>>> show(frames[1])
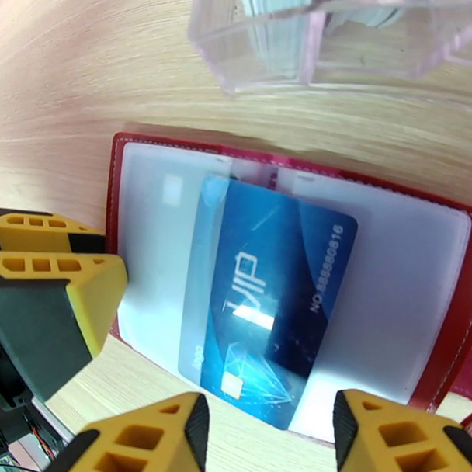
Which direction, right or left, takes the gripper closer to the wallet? right
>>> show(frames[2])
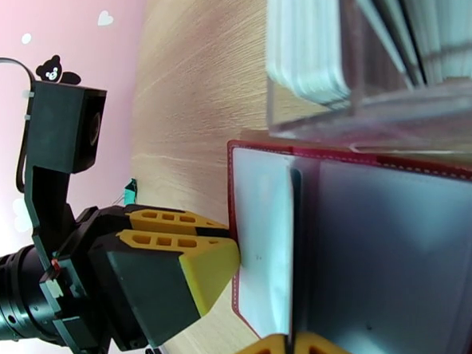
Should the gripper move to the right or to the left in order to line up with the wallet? right
